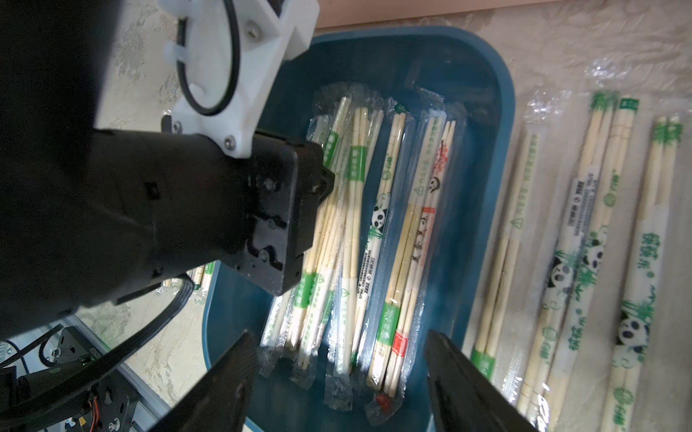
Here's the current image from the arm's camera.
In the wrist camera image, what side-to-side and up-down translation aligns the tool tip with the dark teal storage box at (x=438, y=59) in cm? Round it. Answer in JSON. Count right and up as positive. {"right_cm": 6, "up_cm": 10}
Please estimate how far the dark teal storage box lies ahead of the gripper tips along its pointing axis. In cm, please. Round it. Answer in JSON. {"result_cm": 11}
